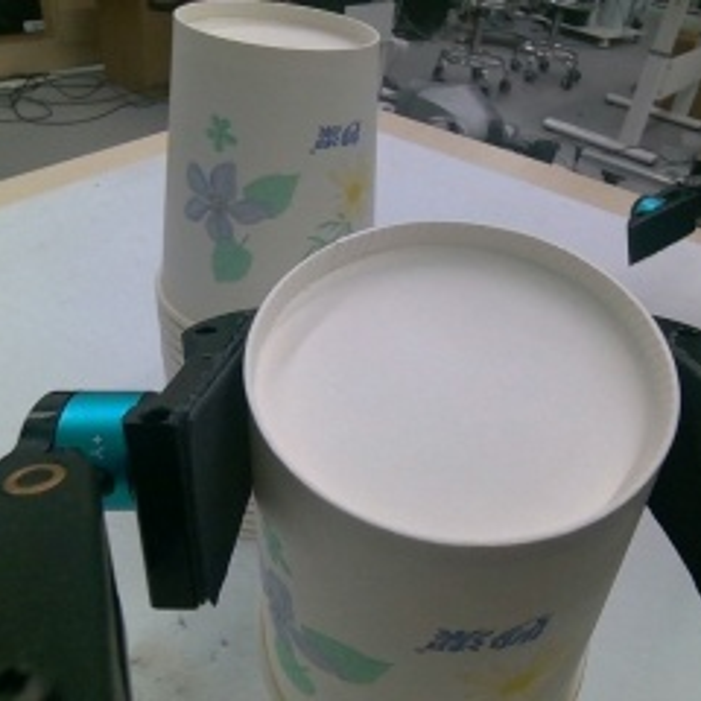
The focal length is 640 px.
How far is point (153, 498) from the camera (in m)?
0.076
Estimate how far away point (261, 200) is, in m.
0.163
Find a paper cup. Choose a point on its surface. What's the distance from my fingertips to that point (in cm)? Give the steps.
Where the fingertips would meet: at (436, 391), depth ≈ 11.4 cm
Paper cup: at (273, 115), depth ≈ 15.2 cm
Ahead = object depth - fingertip depth = 15.2 - 11.4 = 3.8 cm
Right of the fingertips ≈ -3.6 cm
Down from the fingertips ≈ -6.4 cm
Straight-line distance = sqrt(ahead^2 + right^2 + down^2) = sqrt(3.8^2 + (-3.6)^2 + (-6.4)^2) = 8.3 cm
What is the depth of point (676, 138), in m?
2.874
